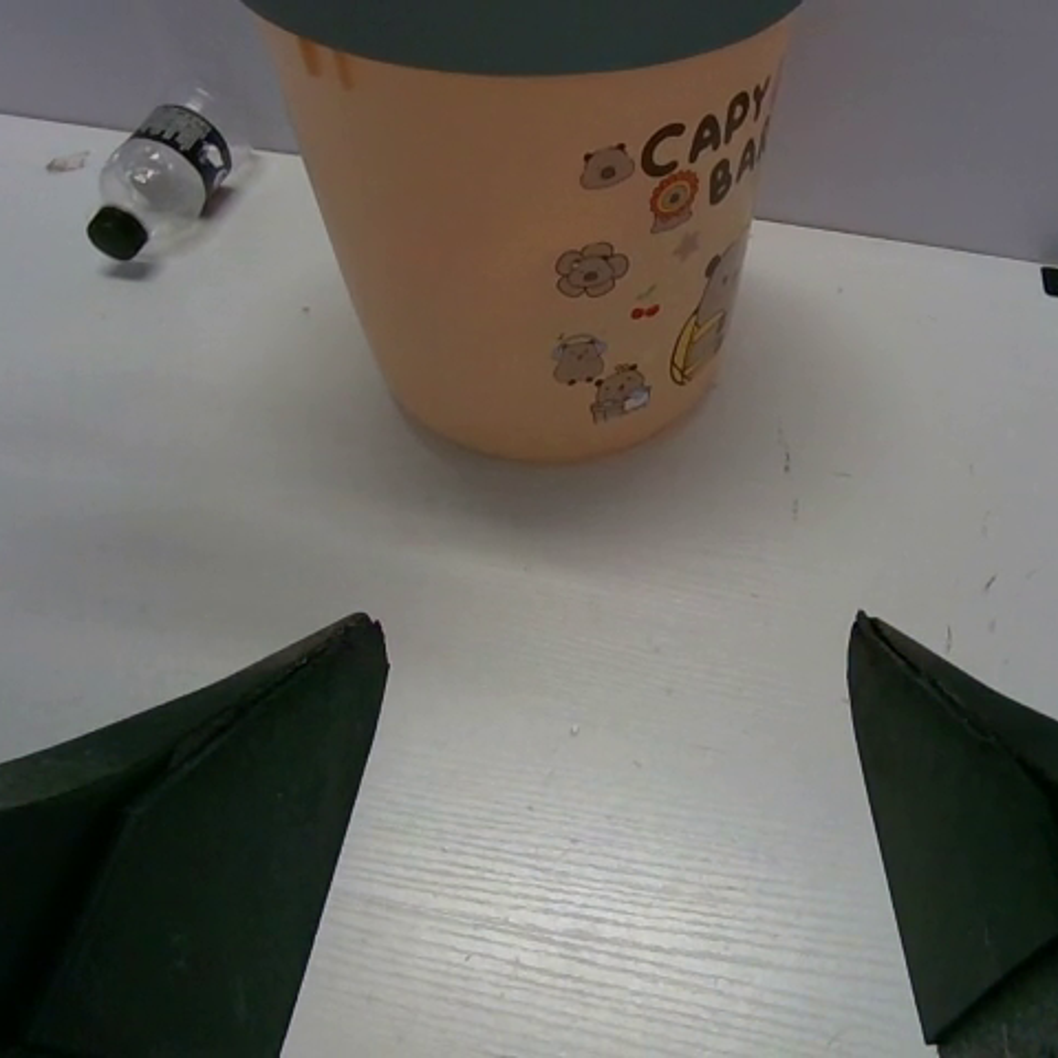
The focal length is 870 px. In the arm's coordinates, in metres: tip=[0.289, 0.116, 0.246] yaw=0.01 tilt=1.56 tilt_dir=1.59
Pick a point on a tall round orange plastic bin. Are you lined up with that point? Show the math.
Tall round orange plastic bin: pixel (534, 170)
Spot straight below the gripper: (619, 961)
Error right in the picture ~ -0.039 m
Error up in the picture ~ 0.228 m
Picture right, in the arm's axes = (cos(yaw), sin(yaw)) = (cos(0.01), sin(0.01)) = (1.000, 0.010)
Picture up, in the arm's axes = (-sin(yaw), cos(yaw)) = (-0.010, 1.000)
Move = error right * picture right + error up * picture up = -0.039 * (1.000, 0.010) + 0.228 * (-0.010, 1.000) = (-0.041, 0.228) m
Target = tip + move = (0.289, 0.116) + (-0.041, 0.228) = (0.248, 0.344) m
Length of the move = sqrt((-0.041)**2 + 0.228**2) = 0.232 m
Lined up (within 0.02 m)? 0.232 >= 0.02, so no
